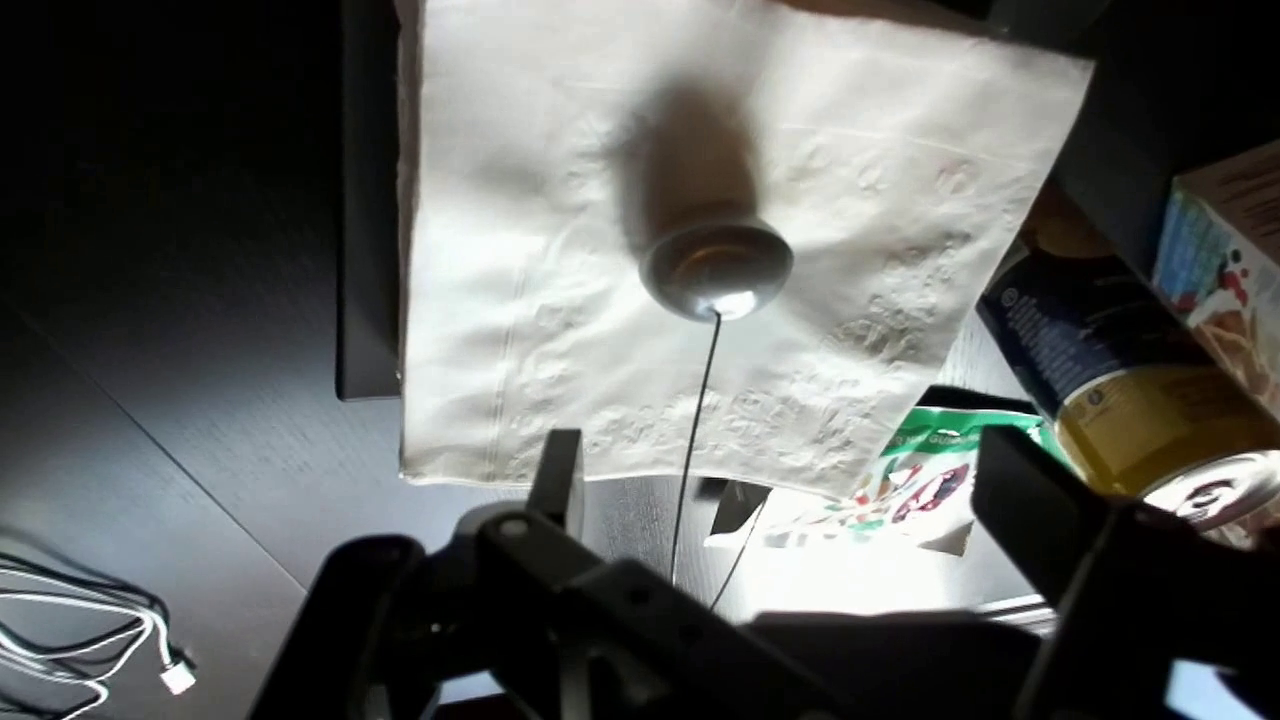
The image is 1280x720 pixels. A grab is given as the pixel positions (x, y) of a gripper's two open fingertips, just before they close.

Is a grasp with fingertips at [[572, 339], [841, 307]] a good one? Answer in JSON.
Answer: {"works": false, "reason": "slips"}

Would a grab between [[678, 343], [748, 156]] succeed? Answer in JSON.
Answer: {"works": true}

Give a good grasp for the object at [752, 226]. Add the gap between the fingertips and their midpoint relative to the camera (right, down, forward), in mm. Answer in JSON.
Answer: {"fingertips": [[704, 328], [730, 180]], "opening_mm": 50, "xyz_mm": [20, -28, 199]}

